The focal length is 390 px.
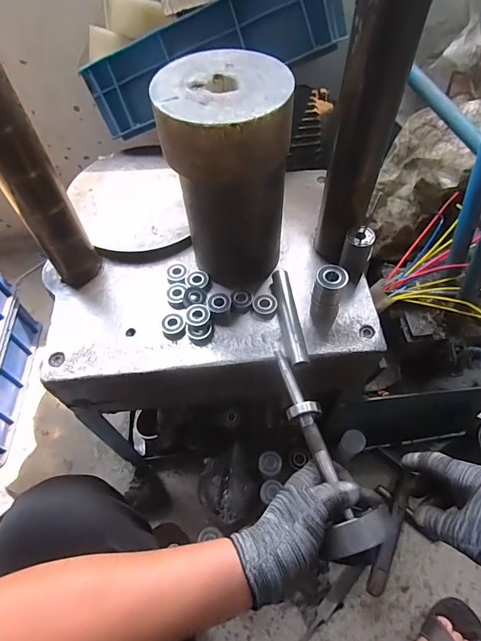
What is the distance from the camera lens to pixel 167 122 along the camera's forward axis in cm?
38.9

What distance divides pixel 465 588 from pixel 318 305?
0.647 metres

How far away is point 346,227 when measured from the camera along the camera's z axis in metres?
0.533

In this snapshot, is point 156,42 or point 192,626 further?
point 156,42

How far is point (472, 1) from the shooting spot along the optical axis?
832mm

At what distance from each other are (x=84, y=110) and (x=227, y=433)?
0.852 metres

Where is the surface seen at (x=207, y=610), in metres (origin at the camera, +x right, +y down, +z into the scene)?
(-0.027, 0.240, 0.321)

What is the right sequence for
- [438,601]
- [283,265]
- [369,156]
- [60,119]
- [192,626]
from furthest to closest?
[60,119], [438,601], [283,265], [369,156], [192,626]

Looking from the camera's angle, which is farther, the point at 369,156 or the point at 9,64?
the point at 9,64

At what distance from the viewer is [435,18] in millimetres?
879

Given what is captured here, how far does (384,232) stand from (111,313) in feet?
1.612

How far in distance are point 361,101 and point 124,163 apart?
455 mm

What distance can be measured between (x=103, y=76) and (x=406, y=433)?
915mm

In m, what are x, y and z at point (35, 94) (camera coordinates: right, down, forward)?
(-0.489, -0.540, 0.945)

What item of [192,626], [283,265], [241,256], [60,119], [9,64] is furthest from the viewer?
[60,119]

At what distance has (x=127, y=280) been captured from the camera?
60.1 cm

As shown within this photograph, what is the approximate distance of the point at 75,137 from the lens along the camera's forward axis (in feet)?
3.344

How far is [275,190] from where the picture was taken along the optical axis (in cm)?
49.8

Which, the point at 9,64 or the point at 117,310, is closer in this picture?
the point at 117,310

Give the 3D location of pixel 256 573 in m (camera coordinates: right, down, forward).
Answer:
(0.014, 0.214, 0.327)

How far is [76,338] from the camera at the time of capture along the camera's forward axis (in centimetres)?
54.3

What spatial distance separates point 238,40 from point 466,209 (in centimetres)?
43.3

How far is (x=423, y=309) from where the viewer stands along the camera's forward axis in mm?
643
